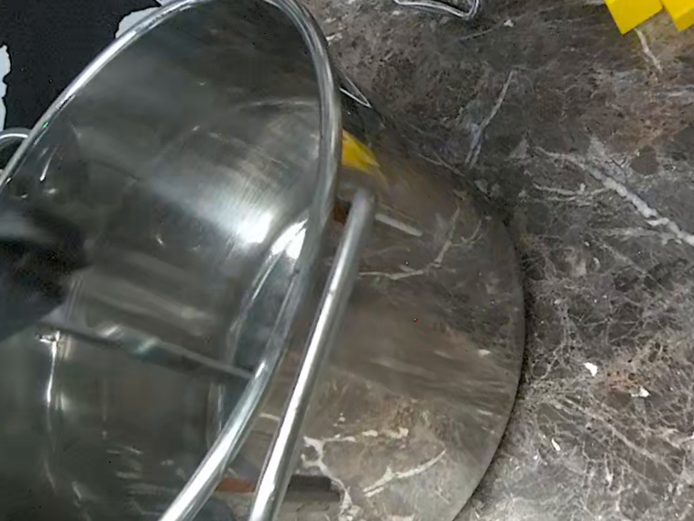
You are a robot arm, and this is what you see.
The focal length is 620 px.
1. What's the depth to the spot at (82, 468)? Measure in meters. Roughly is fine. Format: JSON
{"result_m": 0.35}
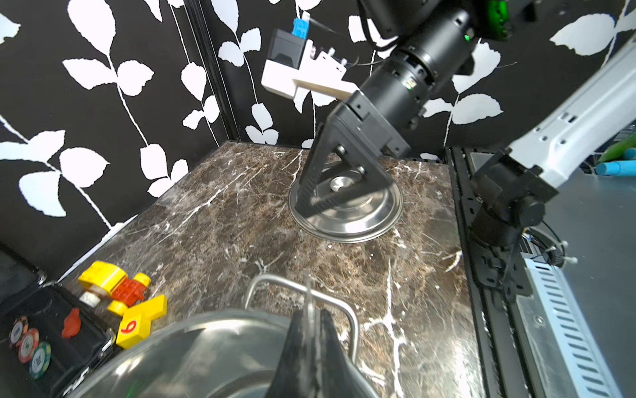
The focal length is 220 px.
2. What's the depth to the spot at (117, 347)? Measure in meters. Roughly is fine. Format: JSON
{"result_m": 0.32}
